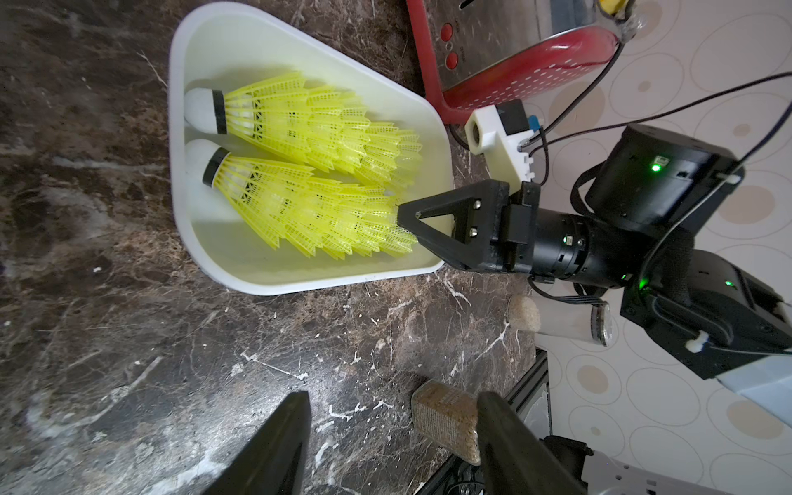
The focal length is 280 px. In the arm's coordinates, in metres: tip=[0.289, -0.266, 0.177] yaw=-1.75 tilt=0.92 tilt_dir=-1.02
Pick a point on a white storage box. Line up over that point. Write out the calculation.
White storage box: at (232, 47)
Where the gripper would land: (240, 331)
Offset right in the image ≈ -0.026 m
Offset up in the image ≈ 0.177 m
Image right, in the arm's axes = (cos(yaw), sin(yaw)) = (cos(-1.75), sin(-1.75)) = (-0.178, -0.984)
Image up, in the arm's axes = (-sin(yaw), cos(yaw)) = (0.984, -0.178)
Move = offset right × image right + offset up × image up = -0.026 × (-0.178, -0.984) + 0.177 × (0.984, -0.178) = (0.179, -0.006) m
Target = tip + move = (0.289, -0.266) + (0.179, -0.006) = (0.468, -0.272) m
Length of the move = √(0.179² + (-0.006)²) = 0.179 m
Lined up before moving (within 0.02 m)? 0.179 ≥ 0.02, so no
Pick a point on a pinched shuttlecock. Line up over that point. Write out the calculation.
Pinched shuttlecock: at (336, 217)
Where the gripper would land: (240, 331)
Offset right in the image ≈ 0.053 m
Offset up in the image ≈ 0.084 m
Image right, in the arm's axes = (cos(yaw), sin(yaw)) = (cos(-1.75), sin(-1.75)) = (-0.178, -0.984)
Image up, in the arm's axes = (-sin(yaw), cos(yaw)) = (0.984, -0.178)
Move = offset right × image right + offset up × image up = 0.053 × (-0.178, -0.984) + 0.084 × (0.984, -0.178) = (0.073, -0.067) m
Target = tip + move = (0.289, -0.266) + (0.073, -0.067) = (0.362, -0.333) m
Length of the move = √(0.073² + (-0.067)²) = 0.099 m
Lined up before moving (within 0.02 m)? 0.099 ≥ 0.02, so no
